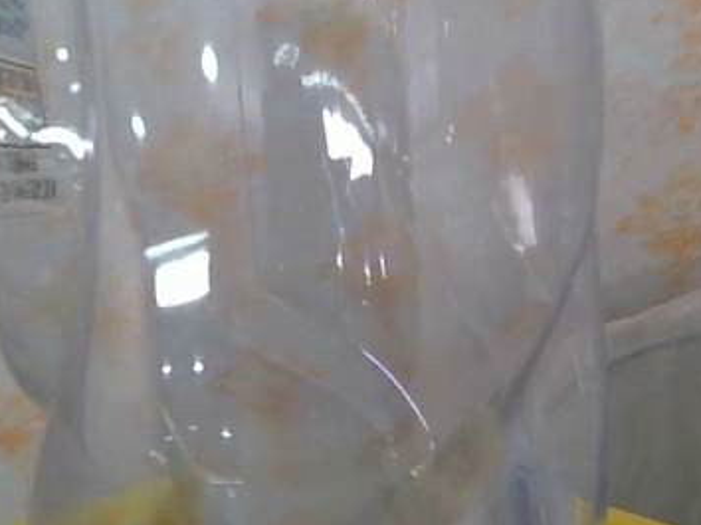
sensor-to-point at (666, 54) distance - 30.9 cm
the point at (656, 385) distance to camera - 29.8 cm
camera depth of the point at (587, 228) - 34.0 cm
the point at (686, 312) ↔ the point at (606, 30) distance - 11.7 cm
the point at (666, 54) / the point at (660, 381) distance - 13.2 cm
distance the point at (656, 385) to the point at (696, 78) - 12.8 cm
